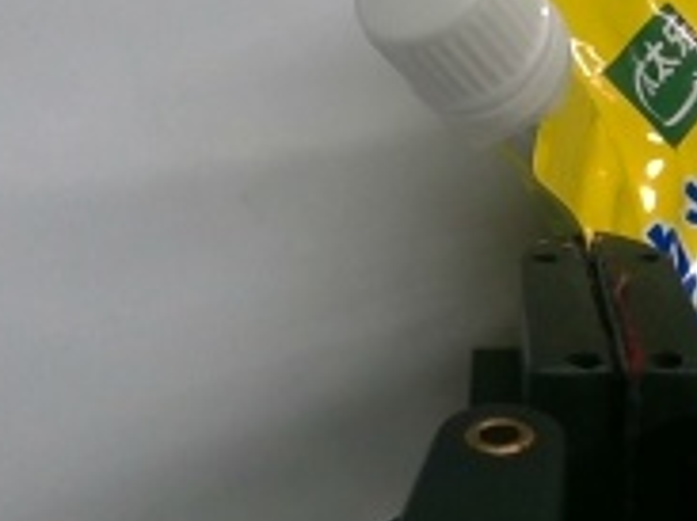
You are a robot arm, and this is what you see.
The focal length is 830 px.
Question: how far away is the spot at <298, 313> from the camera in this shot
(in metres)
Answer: 0.150 metres.

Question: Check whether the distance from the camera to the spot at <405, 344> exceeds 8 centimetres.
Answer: Yes.

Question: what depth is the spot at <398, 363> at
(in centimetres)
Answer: 14.8 centimetres.

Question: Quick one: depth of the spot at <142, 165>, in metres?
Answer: 0.162 metres.

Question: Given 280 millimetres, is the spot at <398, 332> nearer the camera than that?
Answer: Yes.

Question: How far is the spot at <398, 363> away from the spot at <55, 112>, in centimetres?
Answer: 7.9 centimetres.

